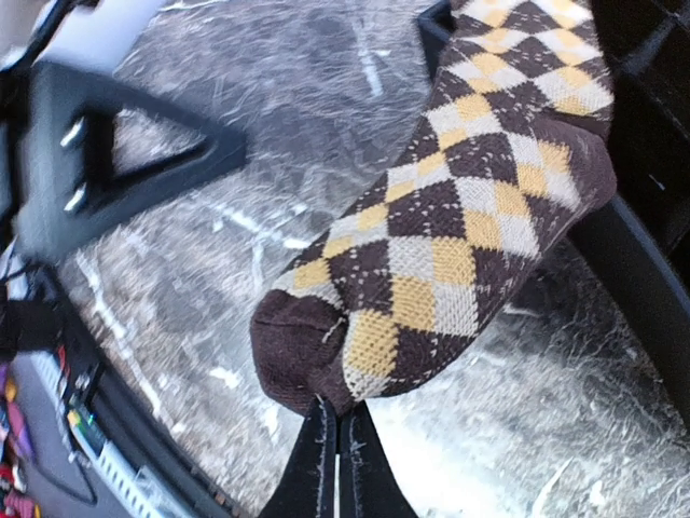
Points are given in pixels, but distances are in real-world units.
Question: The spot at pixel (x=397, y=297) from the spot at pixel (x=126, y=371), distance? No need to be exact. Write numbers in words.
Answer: Thirty-two centimetres.

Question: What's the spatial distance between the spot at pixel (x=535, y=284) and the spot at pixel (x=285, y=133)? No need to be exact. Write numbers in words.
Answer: Twenty-one centimetres.

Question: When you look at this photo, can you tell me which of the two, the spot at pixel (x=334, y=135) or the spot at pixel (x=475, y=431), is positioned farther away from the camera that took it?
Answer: The spot at pixel (x=334, y=135).

